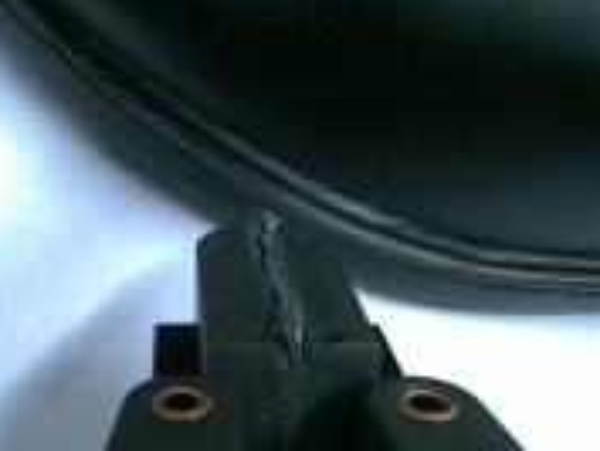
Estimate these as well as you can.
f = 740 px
Work out how far the surface at column 459, row 374 is from the camera's viewpoint. I need it in cm. Reply in plain English.
The surface at column 459, row 374 sits 14.3 centimeters from the camera.
Work out how far the surface at column 5, row 300 is from the camera's viewpoint. I need it in cm. Reply in plain English.
The surface at column 5, row 300 sits 12.6 centimeters from the camera.
Work out how far the surface at column 544, row 395 is from the camera's viewpoint. I need it in cm. Reply in plain English.
The surface at column 544, row 395 sits 14.6 centimeters from the camera.
Work out how far the surface at column 35, row 378 is from the camera's viewpoint. I need it in cm. Reply in plain English.
The surface at column 35, row 378 sits 12.2 centimeters from the camera.
Work out how far the surface at column 269, row 25 is from the camera's viewpoint. I need it in cm. Reply in plain English.
The surface at column 269, row 25 sits 11.9 centimeters from the camera.
Work out how far the surface at column 364, row 357 is from the camera's viewpoint. I need it in cm. Reply in plain English.
The surface at column 364, row 357 sits 7.8 centimeters from the camera.
How far off is the surface at column 401, row 344 from whoever took this picture? I need it in cm. Reply in plain English.
From the viewpoint of this photo, the surface at column 401, row 344 is 14.3 centimeters away.
